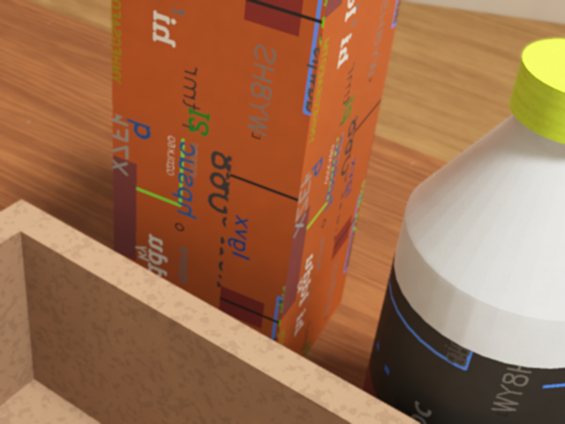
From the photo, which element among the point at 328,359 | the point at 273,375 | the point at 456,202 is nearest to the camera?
the point at 456,202

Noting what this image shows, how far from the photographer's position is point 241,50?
26.0 cm

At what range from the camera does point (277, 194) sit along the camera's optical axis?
0.927 ft

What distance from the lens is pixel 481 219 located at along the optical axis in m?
0.23

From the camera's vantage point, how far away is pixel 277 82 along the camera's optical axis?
261mm

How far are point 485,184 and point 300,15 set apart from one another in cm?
6.7

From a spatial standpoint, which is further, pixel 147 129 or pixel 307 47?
pixel 147 129

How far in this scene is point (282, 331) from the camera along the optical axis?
31.9cm

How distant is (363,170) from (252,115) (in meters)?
0.09

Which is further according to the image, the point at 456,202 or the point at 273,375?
the point at 273,375

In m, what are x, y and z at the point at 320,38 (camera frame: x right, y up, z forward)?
(0.010, 0.047, 0.247)

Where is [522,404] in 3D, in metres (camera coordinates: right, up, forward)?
(0.064, -0.052, 0.244)

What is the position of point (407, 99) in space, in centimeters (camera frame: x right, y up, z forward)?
(28.9, 26.0, 210.4)

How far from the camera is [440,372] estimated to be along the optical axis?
24.8 centimetres

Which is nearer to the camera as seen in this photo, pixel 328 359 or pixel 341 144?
pixel 341 144

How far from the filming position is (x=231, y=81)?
0.27m

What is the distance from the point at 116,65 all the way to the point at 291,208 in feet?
0.23

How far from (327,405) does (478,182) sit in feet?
0.24

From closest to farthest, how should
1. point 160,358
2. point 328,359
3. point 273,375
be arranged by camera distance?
point 273,375, point 160,358, point 328,359

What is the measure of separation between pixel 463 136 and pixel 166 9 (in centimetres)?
179.3

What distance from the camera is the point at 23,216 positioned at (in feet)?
0.99

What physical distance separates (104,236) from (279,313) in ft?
0.44

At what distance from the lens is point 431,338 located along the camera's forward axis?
0.24 metres
